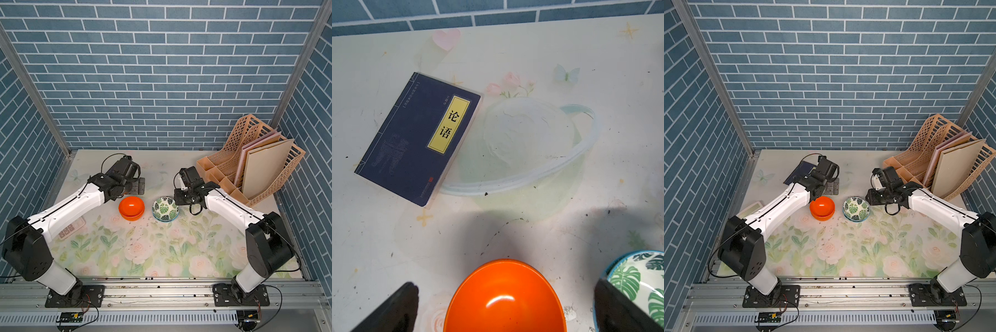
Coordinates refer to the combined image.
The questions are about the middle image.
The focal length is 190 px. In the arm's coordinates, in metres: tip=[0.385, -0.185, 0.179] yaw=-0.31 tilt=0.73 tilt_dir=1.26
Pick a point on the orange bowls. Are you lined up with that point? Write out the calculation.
Orange bowls: pixel (503, 298)
Where the gripper would land if lowered vertically: (505, 248)
Offset right in the image ≈ -0.002 m
Offset up in the image ≈ -0.053 m
Image right, in the arm's axes = (cos(yaw), sin(yaw)) = (cos(-0.31), sin(-0.31)) = (0.952, -0.305)
Image up, in the arm's axes = (-sin(yaw), cos(yaw)) = (0.305, 0.952)
Move = offset right × image right + offset up × image up = -0.002 × (0.952, -0.305) + (-0.053) × (0.305, 0.952) = (-0.018, -0.050) m
Goal = tip + move = (0.385, -0.185) + (-0.018, -0.050) = (0.367, -0.235) m
Length of the move = √((-0.018)² + (-0.050)²) = 0.053 m
Lined up (within 0.02 m)? 0.053 ≥ 0.02, so no
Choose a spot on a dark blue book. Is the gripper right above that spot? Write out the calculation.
Dark blue book: pixel (418, 137)
Where the gripper would land if lowered vertically: (505, 248)
Offset right in the image ≈ -0.135 m
Offset up in the image ≈ 0.151 m
Image right, in the arm's axes = (cos(yaw), sin(yaw)) = (cos(-0.31), sin(-0.31)) = (0.952, -0.305)
Image up, in the arm's axes = (-sin(yaw), cos(yaw)) = (0.305, 0.952)
Move = offset right × image right + offset up × image up = -0.135 × (0.952, -0.305) + 0.151 × (0.305, 0.952) = (-0.082, 0.185) m
Goal = tip + move = (0.385, -0.185) + (-0.082, 0.185) = (0.303, 0.000) m
Length of the move = √((-0.082)² + 0.185²) = 0.202 m
Lined up (within 0.02 m)? 0.202 ≥ 0.02, so no
